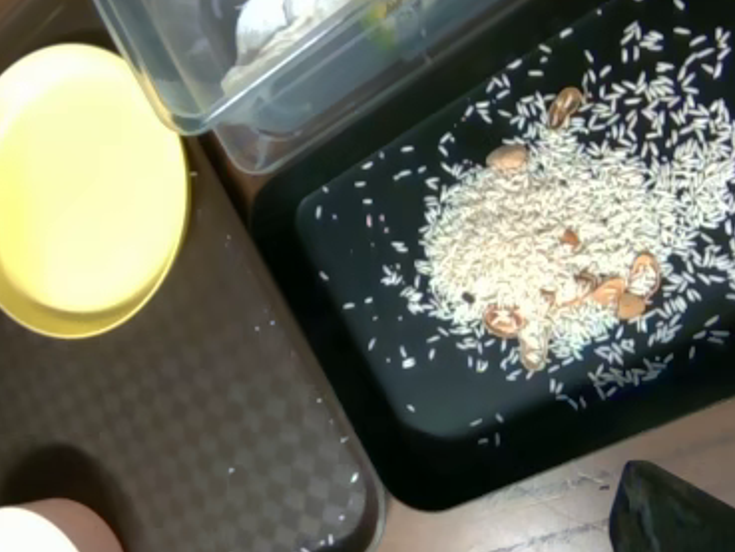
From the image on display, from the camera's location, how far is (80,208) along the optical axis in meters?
0.405

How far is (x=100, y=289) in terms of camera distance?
0.404 metres

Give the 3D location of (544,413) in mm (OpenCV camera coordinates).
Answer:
(87, 69, 338)

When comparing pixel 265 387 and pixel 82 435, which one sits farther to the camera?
pixel 82 435

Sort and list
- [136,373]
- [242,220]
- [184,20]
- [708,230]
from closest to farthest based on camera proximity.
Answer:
[708,230]
[184,20]
[242,220]
[136,373]

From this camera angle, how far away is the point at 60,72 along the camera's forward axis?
393mm

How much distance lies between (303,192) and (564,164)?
0.446 ft

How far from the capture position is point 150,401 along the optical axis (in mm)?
402

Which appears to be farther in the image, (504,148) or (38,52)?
(38,52)

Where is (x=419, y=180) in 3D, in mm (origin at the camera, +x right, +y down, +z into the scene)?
(26, -50, 347)

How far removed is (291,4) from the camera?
13.09 inches

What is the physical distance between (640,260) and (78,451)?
1.187ft

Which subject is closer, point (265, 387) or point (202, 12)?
point (202, 12)

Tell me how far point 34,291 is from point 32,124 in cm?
11.3

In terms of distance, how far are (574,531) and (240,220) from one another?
0.242m

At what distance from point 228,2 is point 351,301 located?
0.578ft

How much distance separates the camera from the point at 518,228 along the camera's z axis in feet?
1.092

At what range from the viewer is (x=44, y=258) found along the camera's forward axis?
41.5 cm

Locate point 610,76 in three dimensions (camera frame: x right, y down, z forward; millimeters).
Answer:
(112, -94, 320)

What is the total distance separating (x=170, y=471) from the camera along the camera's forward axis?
401mm

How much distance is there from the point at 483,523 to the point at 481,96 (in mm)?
222

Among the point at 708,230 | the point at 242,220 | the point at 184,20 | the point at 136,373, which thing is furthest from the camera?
the point at 136,373

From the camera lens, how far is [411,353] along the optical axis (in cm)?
35.5
